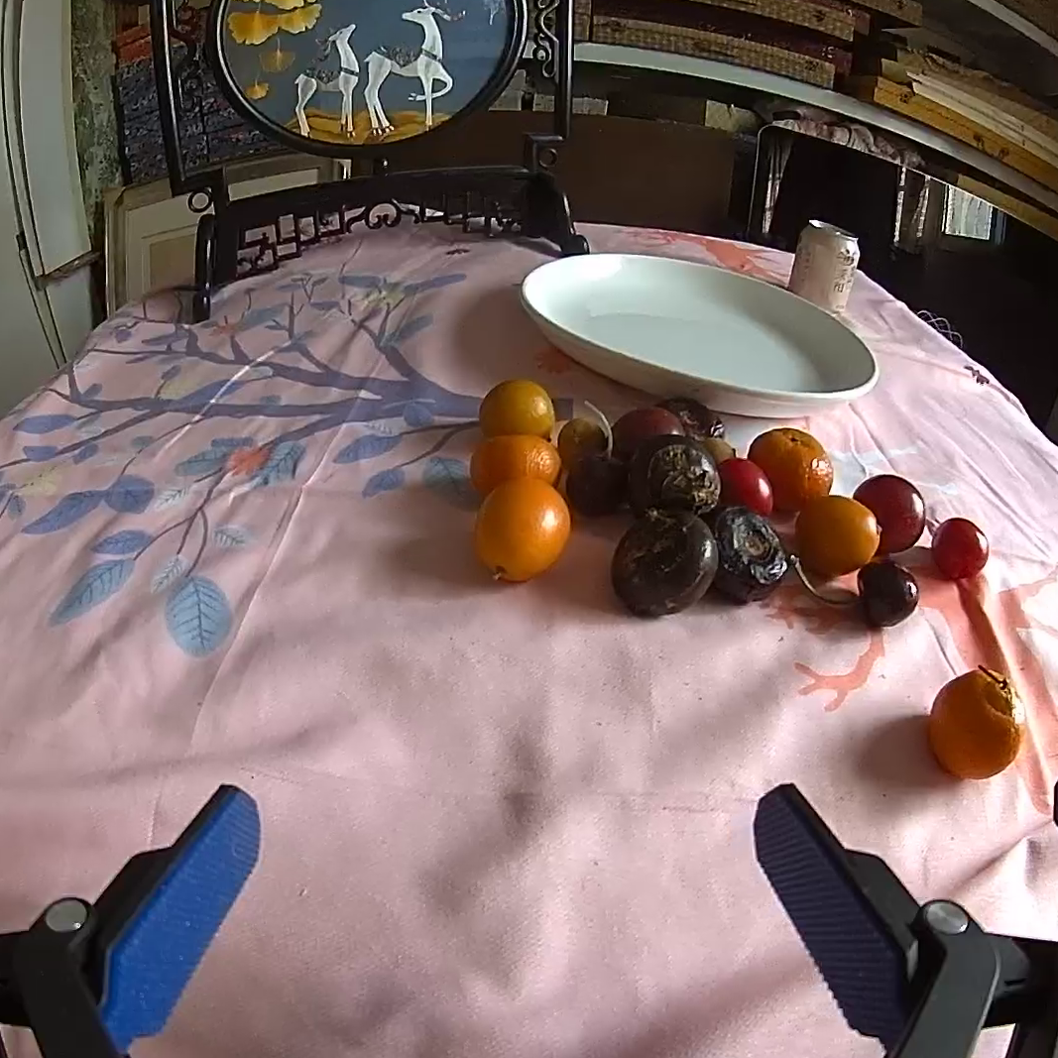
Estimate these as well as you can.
(1) If the orange-yellow fruit near (x=524, y=520) and the red tomato-like fruit near (x=959, y=541) traded places in a tray, with the orange-yellow fruit near (x=524, y=520) moving to where the red tomato-like fruit near (x=959, y=541) is, which way in the image would the orange-yellow fruit near (x=524, y=520) move, right or left? Format: JSON
Solution: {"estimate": "right"}
(2) If the gripper is at the image centre, which way, left or right, must it move in the image to get away from the red tomato-like fruit near (x=959, y=541)? Format: JSON
Solution: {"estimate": "left"}
